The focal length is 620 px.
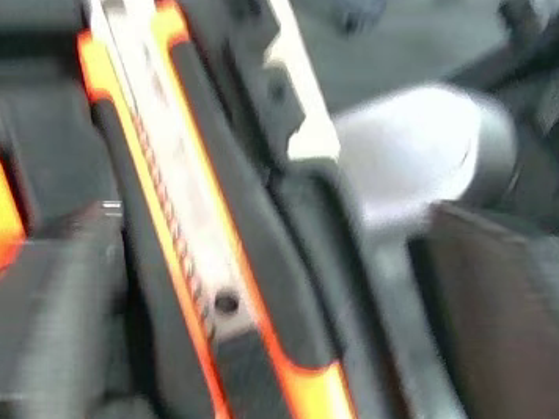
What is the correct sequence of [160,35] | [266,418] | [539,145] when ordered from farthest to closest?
[539,145] > [160,35] > [266,418]

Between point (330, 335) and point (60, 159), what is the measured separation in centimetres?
7.2

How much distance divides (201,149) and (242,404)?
0.057 m

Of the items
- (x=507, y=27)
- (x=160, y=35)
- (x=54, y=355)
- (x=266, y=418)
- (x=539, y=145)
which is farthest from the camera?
(x=507, y=27)

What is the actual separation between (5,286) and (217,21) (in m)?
0.115

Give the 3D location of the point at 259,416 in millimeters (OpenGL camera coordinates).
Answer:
(-4, -42, -126)

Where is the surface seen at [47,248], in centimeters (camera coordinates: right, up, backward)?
(-3.1, -0.5, -8.1)

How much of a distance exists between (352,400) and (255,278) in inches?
1.32

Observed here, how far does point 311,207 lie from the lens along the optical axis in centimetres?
15.2

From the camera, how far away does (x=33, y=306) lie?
0.068 m

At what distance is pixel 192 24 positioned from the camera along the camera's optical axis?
0.541 feet

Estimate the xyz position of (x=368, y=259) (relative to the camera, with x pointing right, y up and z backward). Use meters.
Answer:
(0.020, -0.012, -0.148)

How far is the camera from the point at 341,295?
0.146 meters

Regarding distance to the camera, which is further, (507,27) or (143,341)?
(507,27)

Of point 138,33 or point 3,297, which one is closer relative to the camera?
point 3,297

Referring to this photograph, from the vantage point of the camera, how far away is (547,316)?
0.238 feet

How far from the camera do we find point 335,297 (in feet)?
0.478

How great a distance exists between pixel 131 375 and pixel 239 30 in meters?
0.092

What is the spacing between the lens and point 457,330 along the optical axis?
93mm

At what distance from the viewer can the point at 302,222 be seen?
15.1 cm

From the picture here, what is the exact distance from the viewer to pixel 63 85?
0.145 m

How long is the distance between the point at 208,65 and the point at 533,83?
1.660ft

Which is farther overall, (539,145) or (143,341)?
(539,145)
